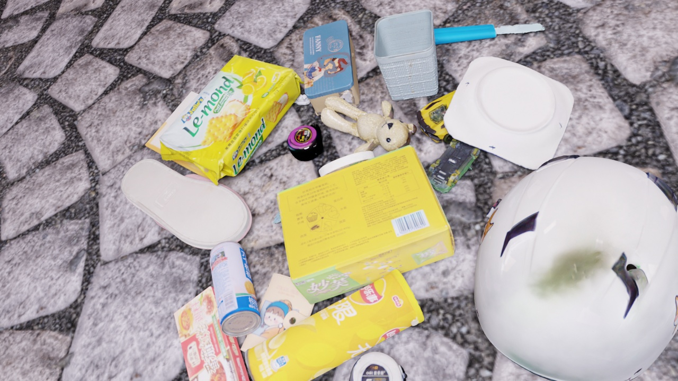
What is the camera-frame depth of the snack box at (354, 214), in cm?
66.4
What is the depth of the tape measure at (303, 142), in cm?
80.0
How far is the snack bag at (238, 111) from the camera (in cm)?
83.5
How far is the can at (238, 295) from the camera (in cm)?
68.5
